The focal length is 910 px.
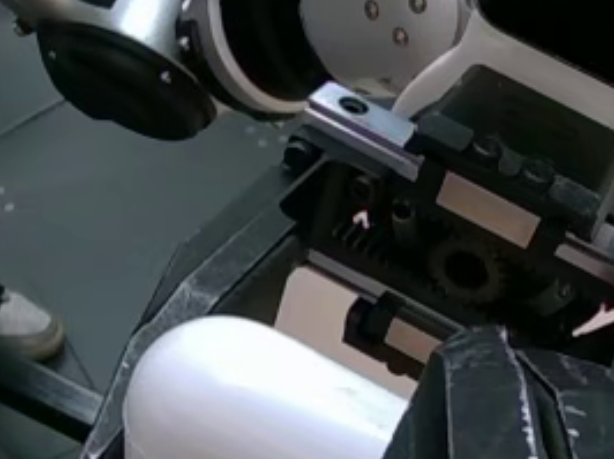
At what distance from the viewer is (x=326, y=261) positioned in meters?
0.18

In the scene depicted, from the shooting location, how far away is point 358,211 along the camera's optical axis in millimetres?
175

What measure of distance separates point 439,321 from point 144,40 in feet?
0.67

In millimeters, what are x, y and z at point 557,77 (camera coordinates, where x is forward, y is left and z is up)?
(159, -44, 27)

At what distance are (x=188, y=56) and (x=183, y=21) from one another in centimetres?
1.3

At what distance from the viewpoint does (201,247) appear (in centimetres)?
16.9

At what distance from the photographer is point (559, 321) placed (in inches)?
6.48

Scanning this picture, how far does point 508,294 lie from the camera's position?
6.52 inches

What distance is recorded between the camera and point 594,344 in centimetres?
16.0

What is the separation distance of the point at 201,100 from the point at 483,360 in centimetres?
29.0

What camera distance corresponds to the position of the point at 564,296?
6.37 inches

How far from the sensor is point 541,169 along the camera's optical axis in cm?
15.0

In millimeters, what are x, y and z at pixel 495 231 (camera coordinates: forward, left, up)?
(156, -32, 0)

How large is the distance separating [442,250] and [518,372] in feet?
0.30

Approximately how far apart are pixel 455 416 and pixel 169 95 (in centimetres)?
29.3

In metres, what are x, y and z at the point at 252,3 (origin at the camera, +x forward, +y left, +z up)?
(0.327, 0.017, 0.077)

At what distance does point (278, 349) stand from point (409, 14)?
0.19m

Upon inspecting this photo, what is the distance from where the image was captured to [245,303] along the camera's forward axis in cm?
16.8
